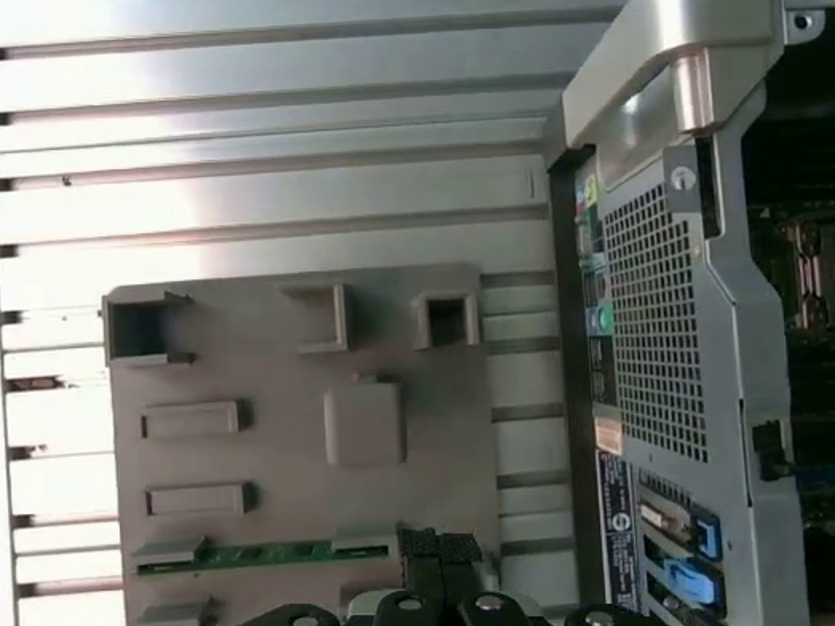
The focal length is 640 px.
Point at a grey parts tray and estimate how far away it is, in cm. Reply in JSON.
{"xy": [273, 468], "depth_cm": 36.2}
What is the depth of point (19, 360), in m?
0.369
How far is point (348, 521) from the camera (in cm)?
36.2
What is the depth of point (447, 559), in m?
0.150
